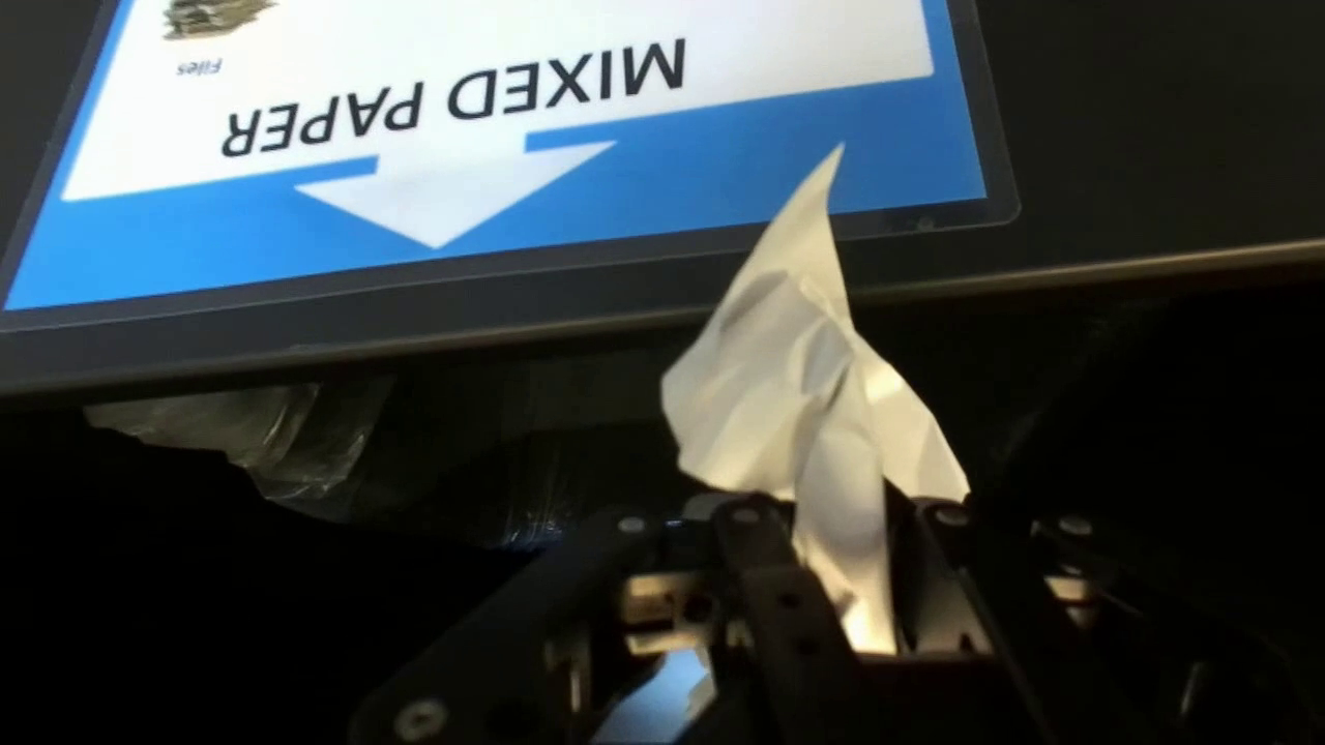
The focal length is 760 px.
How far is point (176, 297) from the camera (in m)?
0.22
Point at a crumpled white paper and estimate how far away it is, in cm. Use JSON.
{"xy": [799, 403], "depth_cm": 14.7}
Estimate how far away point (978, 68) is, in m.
0.19
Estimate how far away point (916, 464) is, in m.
0.15
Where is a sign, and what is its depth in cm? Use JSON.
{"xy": [454, 103], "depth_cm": 22.2}
